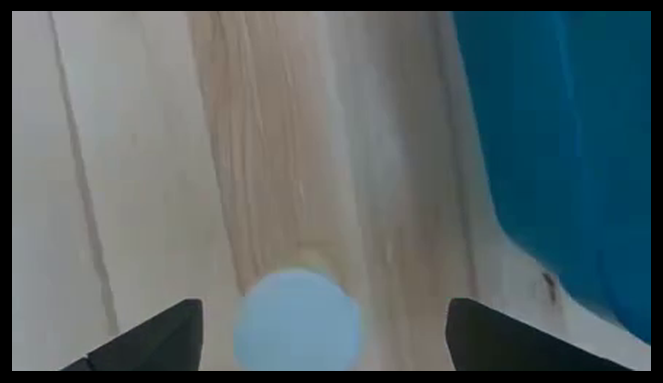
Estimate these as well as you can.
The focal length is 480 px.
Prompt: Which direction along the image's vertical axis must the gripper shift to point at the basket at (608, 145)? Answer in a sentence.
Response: Pointing the TCP at the basket at (608, 145) means moving it in the image up.

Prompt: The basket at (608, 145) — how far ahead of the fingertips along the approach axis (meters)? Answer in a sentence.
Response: Depth-wise, along the approach, the basket at (608, 145) lies in front of the fingers by 0.052 metres.

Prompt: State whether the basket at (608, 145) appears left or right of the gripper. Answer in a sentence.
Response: Horizontally, the basket at (608, 145) is offset from the gripper to the right.

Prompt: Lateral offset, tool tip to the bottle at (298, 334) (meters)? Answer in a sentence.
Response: The side offset from the fingertips to the bottle at (298, 334) works out to 0.007 metres to the left.

